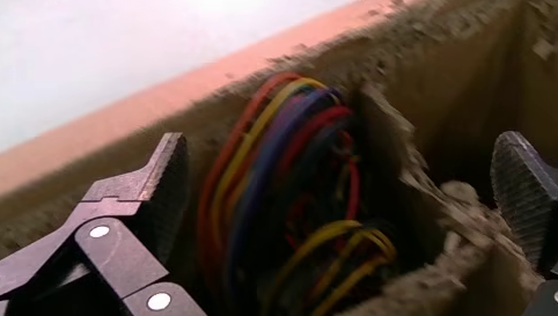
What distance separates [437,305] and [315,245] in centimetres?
4.5

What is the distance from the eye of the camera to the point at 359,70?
20.1 centimetres

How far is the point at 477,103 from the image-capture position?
254mm

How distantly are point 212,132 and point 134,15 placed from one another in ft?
1.59

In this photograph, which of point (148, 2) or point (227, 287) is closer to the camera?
point (227, 287)

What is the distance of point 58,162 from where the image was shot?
0.589 ft

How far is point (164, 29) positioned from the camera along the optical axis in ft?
1.97

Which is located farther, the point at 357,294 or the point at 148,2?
the point at 148,2

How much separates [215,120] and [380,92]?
71mm

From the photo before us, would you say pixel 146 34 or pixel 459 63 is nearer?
pixel 459 63

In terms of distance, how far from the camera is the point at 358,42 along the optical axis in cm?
19.7

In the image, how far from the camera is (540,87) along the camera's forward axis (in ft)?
0.77

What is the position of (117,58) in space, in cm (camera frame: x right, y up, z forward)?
(-18.4, 11.5, 58.2)

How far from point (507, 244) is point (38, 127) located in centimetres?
50.2

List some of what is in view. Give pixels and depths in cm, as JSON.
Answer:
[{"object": "white table", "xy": [44, 14], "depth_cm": 63.4}]

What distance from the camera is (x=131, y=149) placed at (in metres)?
0.18

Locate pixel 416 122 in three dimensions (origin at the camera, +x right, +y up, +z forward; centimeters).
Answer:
(6.6, 1.7, 24.0)

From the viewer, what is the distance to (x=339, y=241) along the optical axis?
17.9cm
